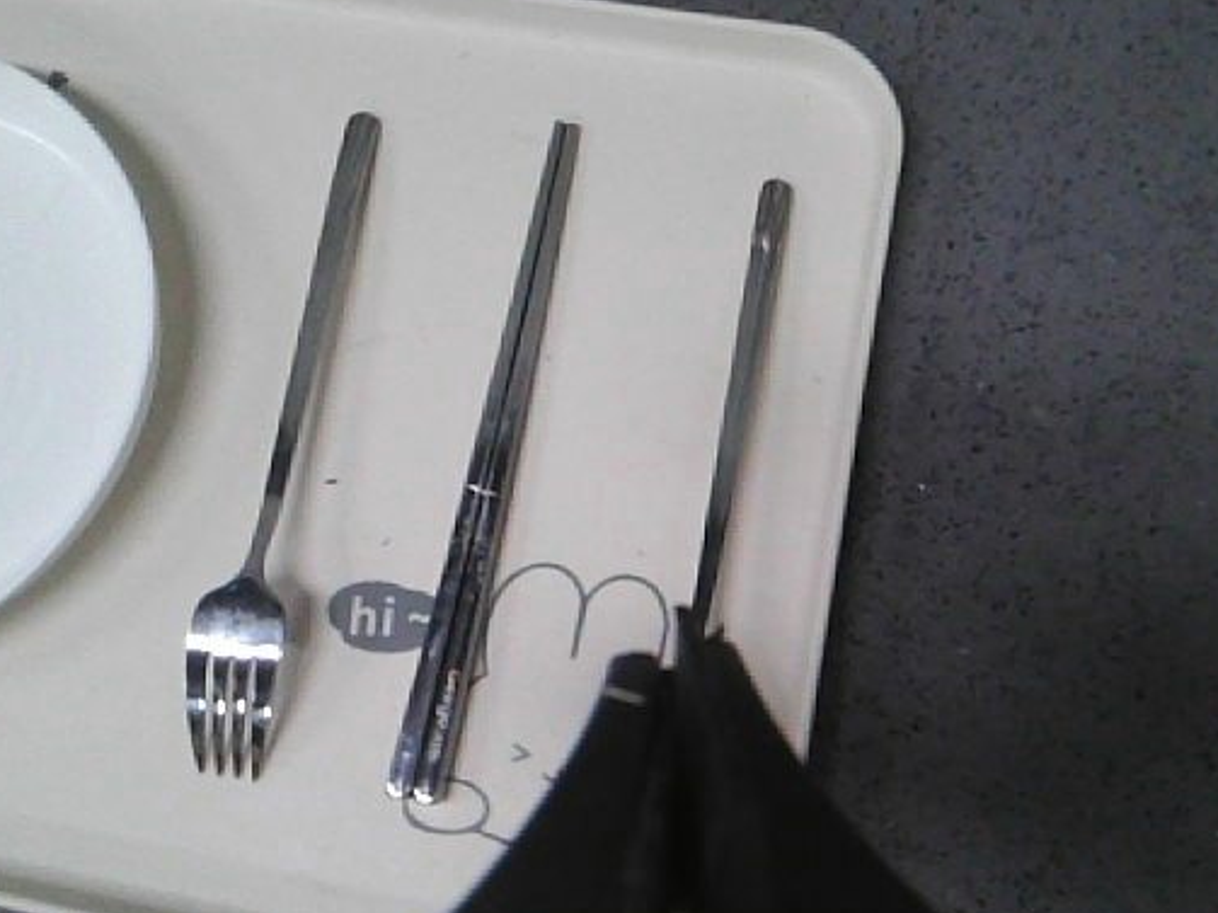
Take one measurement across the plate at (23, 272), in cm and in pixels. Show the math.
Actual size ~ 14.3 cm
Opposite edges: (24, 73), (24, 587)
Apparent size = 587 - 73 = 514 px
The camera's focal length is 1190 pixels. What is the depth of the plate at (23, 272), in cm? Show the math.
Depth = focal length * actual size / apparent size = 1190 * 14.3 / 514 = 33.1 cm
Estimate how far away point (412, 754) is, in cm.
30.2
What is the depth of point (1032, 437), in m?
0.32
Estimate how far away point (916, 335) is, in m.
0.33
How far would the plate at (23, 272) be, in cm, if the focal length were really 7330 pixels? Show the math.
Depth = focal length * actual size / apparent size = 7330 * 14.3 / 514 = 203.9 cm
